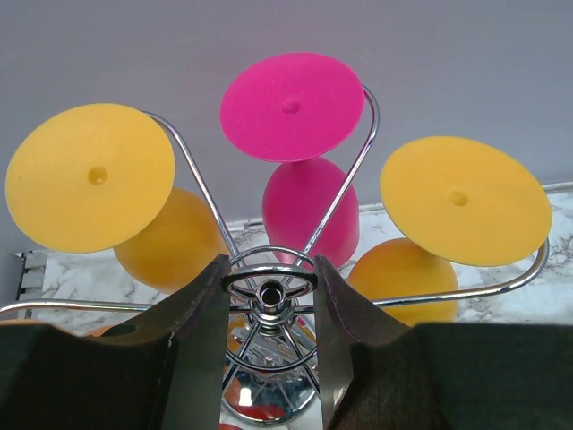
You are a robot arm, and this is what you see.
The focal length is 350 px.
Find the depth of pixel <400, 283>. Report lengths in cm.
19.8 cm from the camera.
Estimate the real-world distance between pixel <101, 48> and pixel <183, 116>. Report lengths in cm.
It comes to 8.5 cm.
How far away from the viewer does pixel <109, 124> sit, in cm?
17.2 cm, roughly.
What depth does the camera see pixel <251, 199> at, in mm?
Pixel <251, 199> sits about 483 mm away.
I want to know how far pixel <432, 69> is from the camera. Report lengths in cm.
30.1 cm or so.
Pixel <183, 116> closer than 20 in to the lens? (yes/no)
yes
